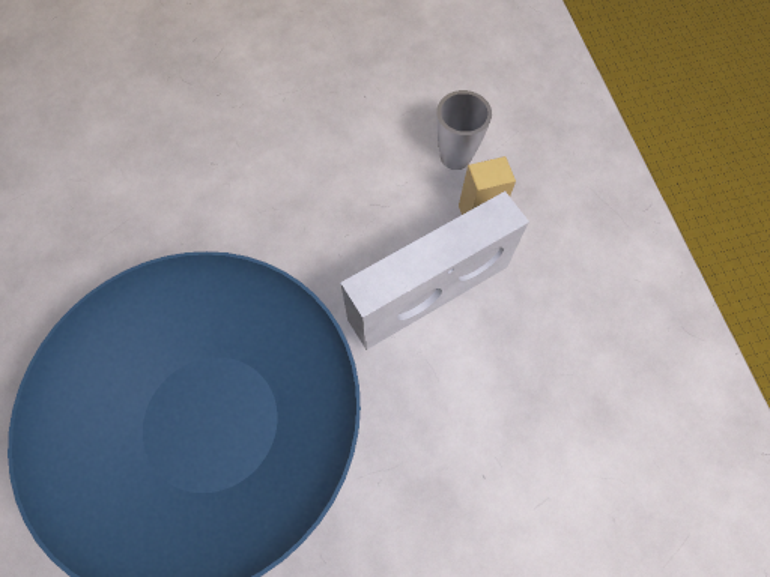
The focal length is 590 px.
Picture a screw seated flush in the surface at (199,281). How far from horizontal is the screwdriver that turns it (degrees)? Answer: 43
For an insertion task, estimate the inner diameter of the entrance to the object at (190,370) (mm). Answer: 235
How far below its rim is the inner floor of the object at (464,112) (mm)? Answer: 62
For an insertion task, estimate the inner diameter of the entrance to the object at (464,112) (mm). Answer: 39
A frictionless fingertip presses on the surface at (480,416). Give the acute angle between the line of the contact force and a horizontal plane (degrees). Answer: 90
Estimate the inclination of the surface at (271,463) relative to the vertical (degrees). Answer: 61
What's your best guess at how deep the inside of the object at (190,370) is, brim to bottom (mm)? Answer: 59
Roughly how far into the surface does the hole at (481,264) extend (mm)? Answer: 4
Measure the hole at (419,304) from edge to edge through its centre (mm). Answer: 41
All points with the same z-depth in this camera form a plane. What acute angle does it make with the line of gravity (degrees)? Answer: 68
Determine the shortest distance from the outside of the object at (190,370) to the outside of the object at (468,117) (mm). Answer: 178
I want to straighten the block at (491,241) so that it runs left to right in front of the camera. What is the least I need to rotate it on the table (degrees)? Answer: 31
